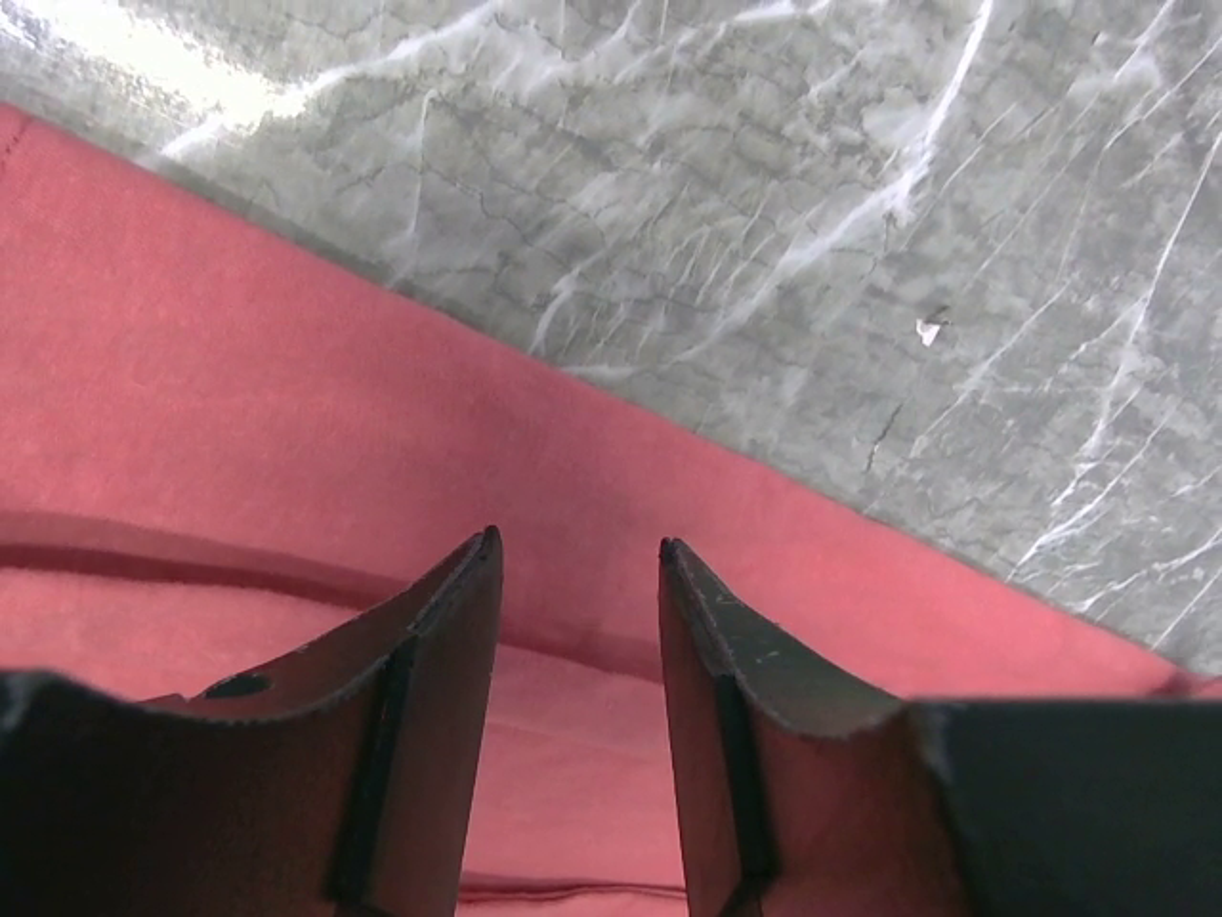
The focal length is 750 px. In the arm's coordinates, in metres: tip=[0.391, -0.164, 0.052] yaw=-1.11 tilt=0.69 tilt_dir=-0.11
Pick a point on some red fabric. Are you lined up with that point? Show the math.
Red fabric: at (210, 390)
Where the gripper would land if lowered vertically: (523, 492)
Error right in the picture ≈ -0.064 m
Error up in the picture ≈ 0.031 m
Picture right, in the arm's axes = (cos(yaw), sin(yaw)) = (cos(-1.11), sin(-1.11)) = (0.445, -0.896)
Picture up, in the arm's axes = (-sin(yaw), cos(yaw)) = (0.896, 0.445)
Move = error right × picture right + error up × picture up = -0.064 × (0.445, -0.896) + 0.031 × (0.896, 0.445) = (-0.001, 0.071) m
Target = tip + move = (0.391, -0.164) + (-0.001, 0.071) = (0.390, -0.093) m
Length of the move = √((-0.001)² + 0.071²) = 0.071 m
Lined up (within 0.02 m)? 0.071 ≥ 0.02, so no
